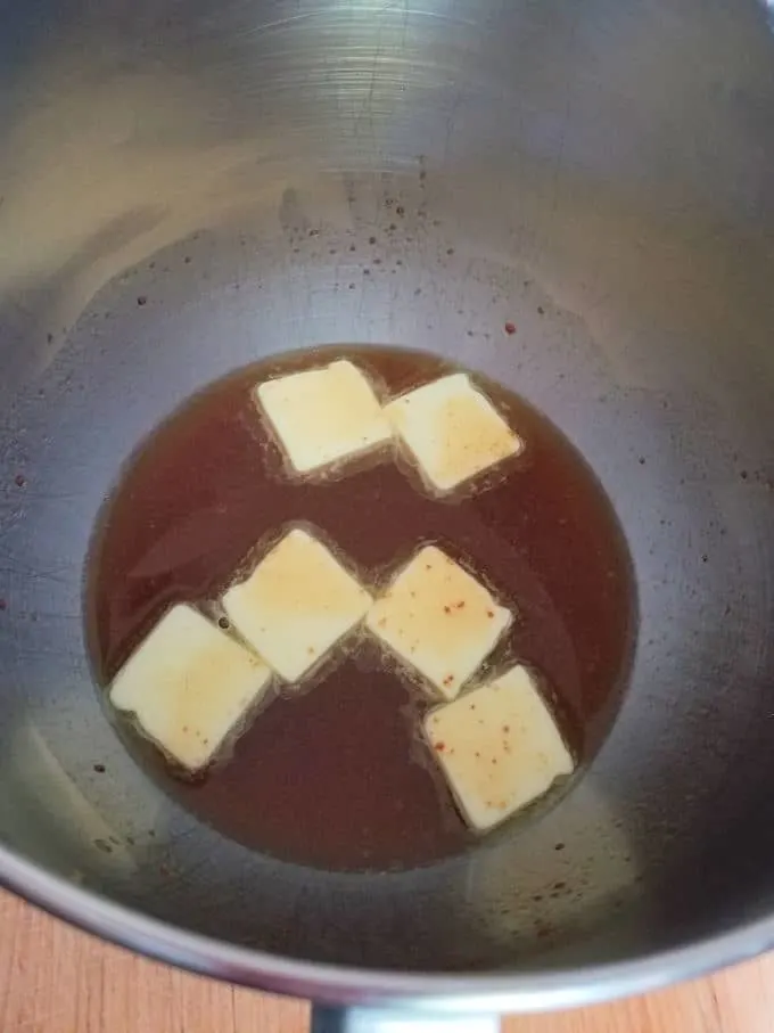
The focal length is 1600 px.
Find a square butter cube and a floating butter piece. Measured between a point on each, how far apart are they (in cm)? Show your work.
Square butter cube: at (497, 747), depth ≈ 35.6 cm
Floating butter piece: at (189, 686), depth ≈ 35.8 cm
Difference in the image plane ≈ 7.0 cm
Depth difference = 35.8 - 35.6 = 0.2 cm
Distance = √(difference in the image plane² + depth difference²) = √(7.0² + 0.2²) = 7.0 cm
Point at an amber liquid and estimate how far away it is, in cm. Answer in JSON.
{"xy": [378, 521], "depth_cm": 38.5}
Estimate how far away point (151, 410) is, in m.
0.39
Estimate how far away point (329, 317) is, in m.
0.41
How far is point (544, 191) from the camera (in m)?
0.38
